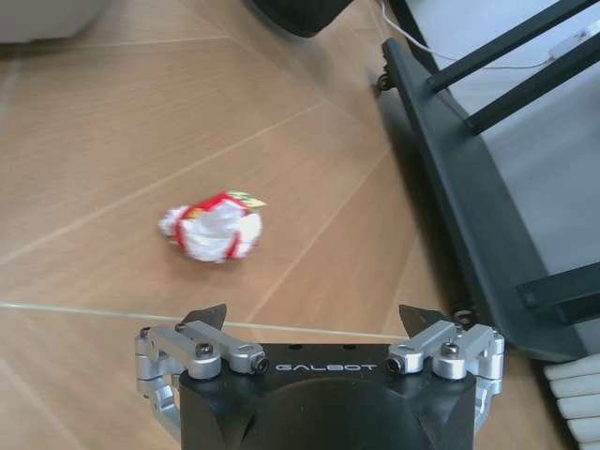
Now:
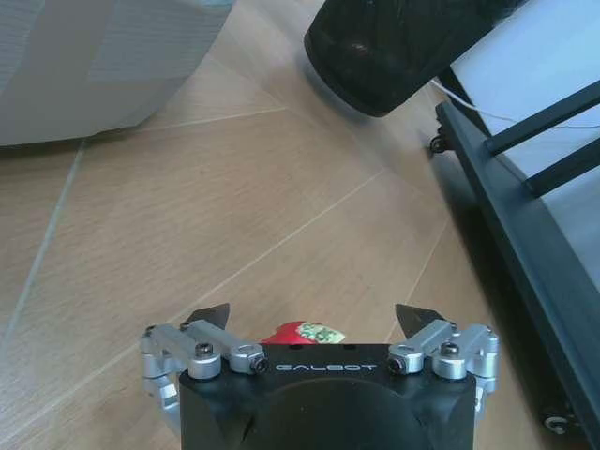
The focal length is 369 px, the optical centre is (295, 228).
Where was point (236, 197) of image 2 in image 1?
[173, 113]
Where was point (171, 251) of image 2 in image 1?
[110, 153]
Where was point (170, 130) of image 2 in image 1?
[106, 49]
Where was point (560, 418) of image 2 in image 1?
[466, 311]
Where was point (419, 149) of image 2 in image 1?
[367, 87]
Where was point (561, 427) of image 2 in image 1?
[466, 318]
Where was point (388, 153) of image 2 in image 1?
[331, 86]
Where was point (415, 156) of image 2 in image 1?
[363, 93]
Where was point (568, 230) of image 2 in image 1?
[502, 164]
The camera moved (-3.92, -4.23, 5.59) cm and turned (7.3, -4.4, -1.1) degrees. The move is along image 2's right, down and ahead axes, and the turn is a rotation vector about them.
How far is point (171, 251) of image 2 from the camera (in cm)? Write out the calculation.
In image 1: (110, 153)
Lens distortion: small
Corrected for the turn = (110, 153) rotated by (-7.3, 4.4, 1.1) degrees = (148, 200)
Parallax in y = 200 - 251 = -51 px
Pixels from centre = 200 - 228 = -28 px
Depth = (focal length · move down - pixels from centre · move ahead) / parallax = (369 · (-4.23) - (-28) · 5.59) / (-51) = (-1560.87 - (-156.52)) / (-51) = -1404.35 / (-51) = 27.5 cm
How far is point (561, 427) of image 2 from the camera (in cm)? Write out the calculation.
In image 1: (466, 318)
Lens distortion: small
Corrected for the turn = (466, 318) rotated by (-7.3, 4.4, 1.1) degrees = (508, 379)
Parallax in x = 508 - 561 = -53 px
Pixels from centre = 508 - 295 = 213 px
Depth = (focal length · move right - pixels from centre · move ahead) / parallax = (369 · (-3.92) - 213 · 5.59) / (-53) = (-1446.48 - 1190.67) / (-53) = -2637.15 / (-53) = 49.8 cm
